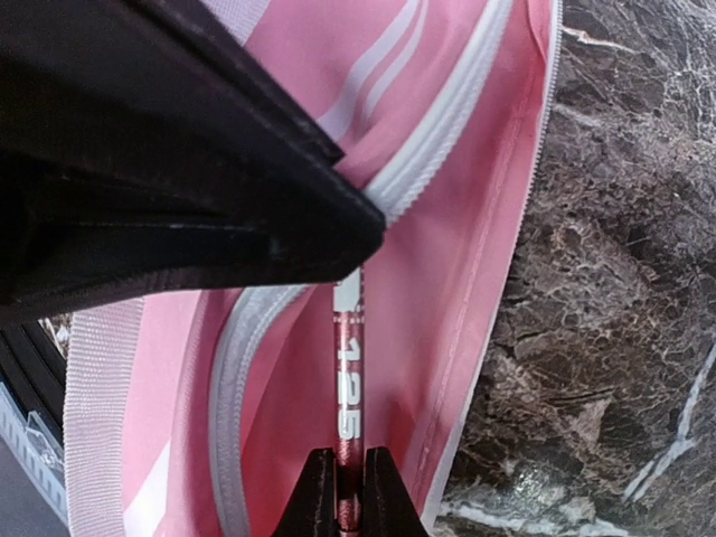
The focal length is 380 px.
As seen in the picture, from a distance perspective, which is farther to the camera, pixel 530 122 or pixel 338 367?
pixel 530 122

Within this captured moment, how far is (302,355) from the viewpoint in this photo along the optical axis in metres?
0.115

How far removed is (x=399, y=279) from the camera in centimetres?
11.1

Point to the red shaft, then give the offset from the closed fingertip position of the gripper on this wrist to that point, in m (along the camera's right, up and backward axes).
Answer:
[348,392], offset (0.000, 0.026, 0.016)

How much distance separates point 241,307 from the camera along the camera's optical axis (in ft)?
0.240

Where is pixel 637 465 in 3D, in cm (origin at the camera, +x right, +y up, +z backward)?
(9.7, -6.6, -9.1)

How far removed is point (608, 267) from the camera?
97 millimetres

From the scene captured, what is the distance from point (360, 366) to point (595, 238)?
0.080m

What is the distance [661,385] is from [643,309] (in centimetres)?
2.7

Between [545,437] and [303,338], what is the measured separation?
0.083m

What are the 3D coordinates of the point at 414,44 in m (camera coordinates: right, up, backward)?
(0.022, 0.074, -0.110)

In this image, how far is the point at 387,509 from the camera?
6.4 cm

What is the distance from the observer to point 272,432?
11.4 centimetres

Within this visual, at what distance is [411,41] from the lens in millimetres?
111

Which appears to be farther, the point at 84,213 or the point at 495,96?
the point at 495,96

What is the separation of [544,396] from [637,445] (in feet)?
0.136

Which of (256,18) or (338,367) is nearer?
(338,367)

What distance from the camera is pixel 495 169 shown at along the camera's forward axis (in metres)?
0.105

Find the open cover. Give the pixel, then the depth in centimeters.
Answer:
[470, 168], 10.7 centimeters
